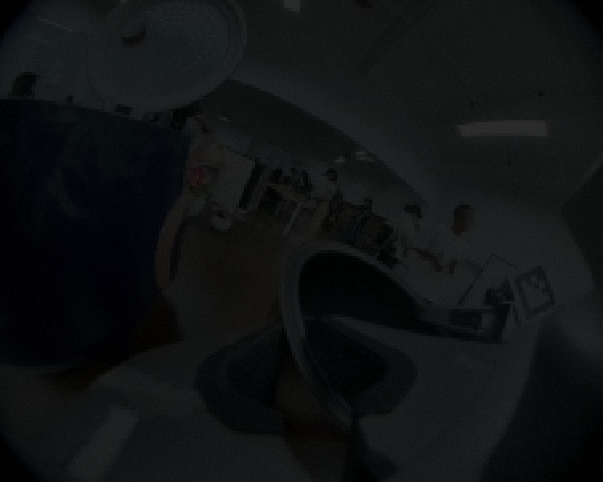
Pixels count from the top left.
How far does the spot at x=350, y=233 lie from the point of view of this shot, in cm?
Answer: ~376.4 cm.
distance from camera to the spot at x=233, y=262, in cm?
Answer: ~33.3 cm.
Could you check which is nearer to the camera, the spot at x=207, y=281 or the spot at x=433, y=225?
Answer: The spot at x=207, y=281.
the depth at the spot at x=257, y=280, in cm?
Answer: ~32.9 cm.
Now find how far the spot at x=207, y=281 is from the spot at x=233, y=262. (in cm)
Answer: ~8.8 cm.
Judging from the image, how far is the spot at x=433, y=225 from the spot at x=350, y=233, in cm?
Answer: ~189.3 cm.
